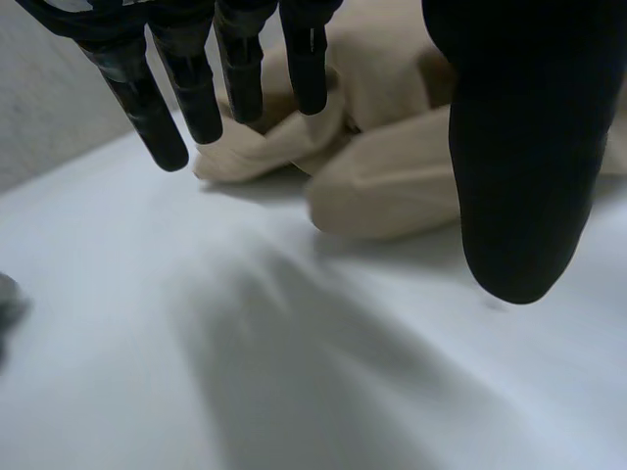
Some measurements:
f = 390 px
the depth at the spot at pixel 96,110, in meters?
0.633 meters.
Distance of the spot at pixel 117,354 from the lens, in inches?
8.5 inches.
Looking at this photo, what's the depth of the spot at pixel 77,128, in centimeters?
63.0 centimeters.
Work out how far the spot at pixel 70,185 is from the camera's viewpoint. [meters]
0.527 meters.
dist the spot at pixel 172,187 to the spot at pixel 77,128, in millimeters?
360 millimeters.
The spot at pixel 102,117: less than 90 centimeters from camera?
Yes.
